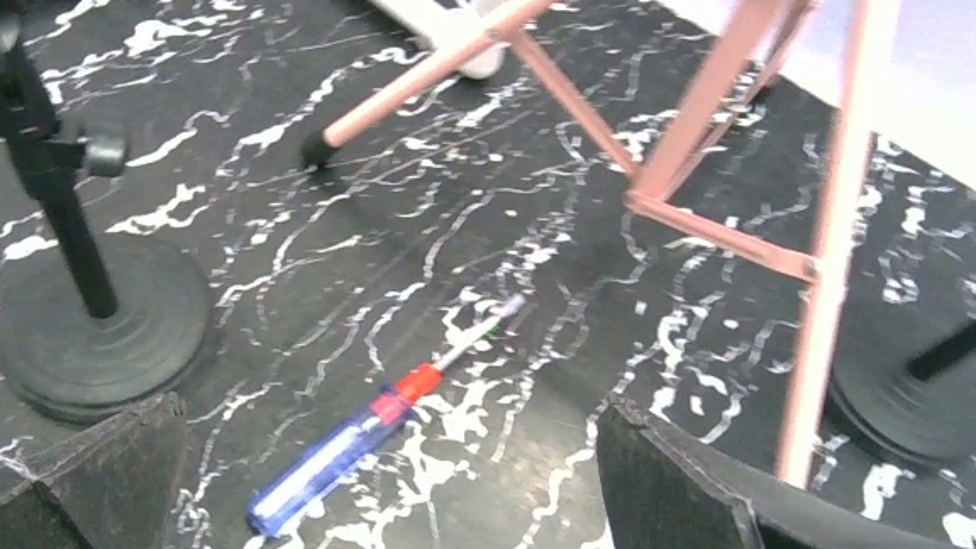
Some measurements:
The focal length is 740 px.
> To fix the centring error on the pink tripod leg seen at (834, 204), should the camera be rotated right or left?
right
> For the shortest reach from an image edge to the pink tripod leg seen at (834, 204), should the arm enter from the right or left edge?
right
